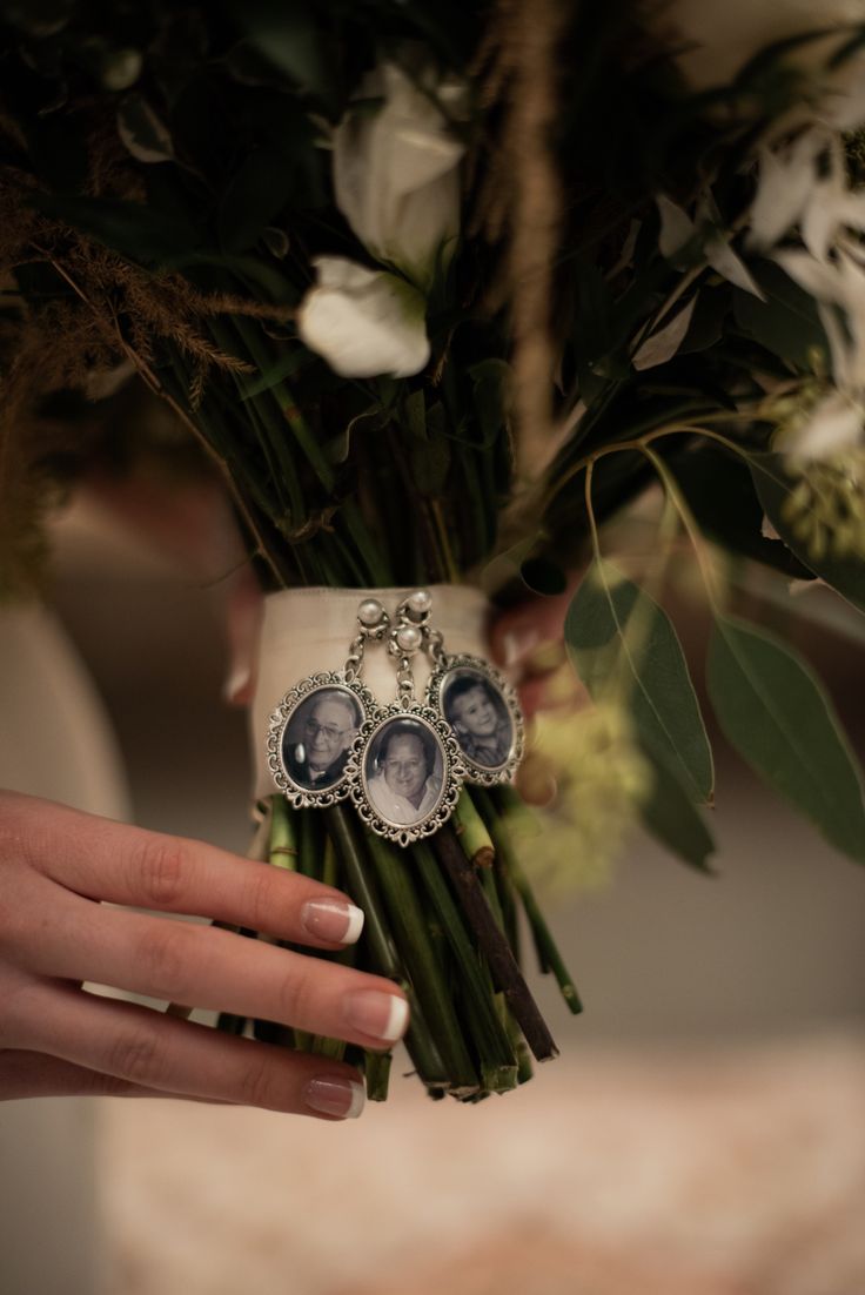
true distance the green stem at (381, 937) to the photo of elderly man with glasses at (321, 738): 0.049 metres
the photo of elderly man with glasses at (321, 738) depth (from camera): 0.392 metres
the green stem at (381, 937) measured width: 0.006 metres
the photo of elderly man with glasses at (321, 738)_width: 0.015 metres
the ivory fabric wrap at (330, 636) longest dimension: 0.062 metres
